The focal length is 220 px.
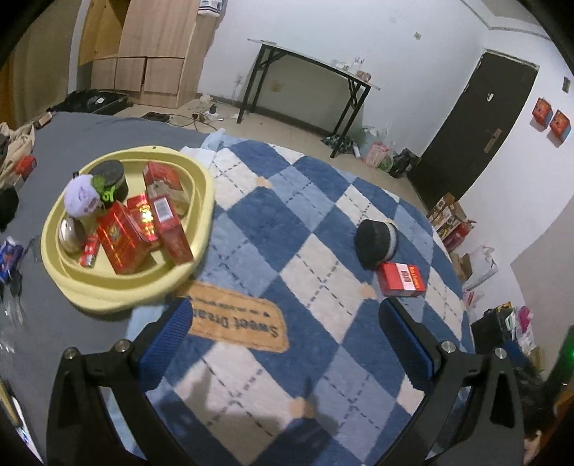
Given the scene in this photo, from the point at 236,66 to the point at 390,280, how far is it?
211.5 centimetres

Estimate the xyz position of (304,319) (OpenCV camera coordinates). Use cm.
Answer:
(2.7, 10.6, 26.8)

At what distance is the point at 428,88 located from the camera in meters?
1.441

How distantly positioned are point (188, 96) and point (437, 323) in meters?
2.238

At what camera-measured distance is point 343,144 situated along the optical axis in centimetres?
188.3

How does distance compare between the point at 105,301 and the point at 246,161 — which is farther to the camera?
the point at 246,161

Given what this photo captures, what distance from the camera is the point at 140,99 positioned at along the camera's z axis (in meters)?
1.364

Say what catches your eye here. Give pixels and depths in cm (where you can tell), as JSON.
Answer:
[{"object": "black folding table", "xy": [312, 60], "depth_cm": 118.6}, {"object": "white plush toy", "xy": [81, 197]}, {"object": "yellow basin", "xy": [201, 186], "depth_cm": 30.4}, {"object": "black round tin", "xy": [375, 240], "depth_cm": 32.2}, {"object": "grey sheet", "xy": [72, 143]}, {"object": "blue checked blanket", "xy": [280, 229], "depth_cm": 34.6}]

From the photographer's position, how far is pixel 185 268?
0.224m

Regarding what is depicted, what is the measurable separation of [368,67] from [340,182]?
1806 mm

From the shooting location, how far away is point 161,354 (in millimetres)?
70

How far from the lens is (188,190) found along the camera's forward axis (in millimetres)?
311

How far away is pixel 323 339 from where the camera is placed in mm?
257

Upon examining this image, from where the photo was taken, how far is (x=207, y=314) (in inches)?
9.21

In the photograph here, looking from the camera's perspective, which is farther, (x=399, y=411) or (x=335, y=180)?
(x=335, y=180)

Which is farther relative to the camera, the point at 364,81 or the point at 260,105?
the point at 260,105

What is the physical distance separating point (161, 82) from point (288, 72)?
1.098 metres

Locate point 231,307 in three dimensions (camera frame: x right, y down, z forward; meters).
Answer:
(-0.061, 0.084, 0.249)
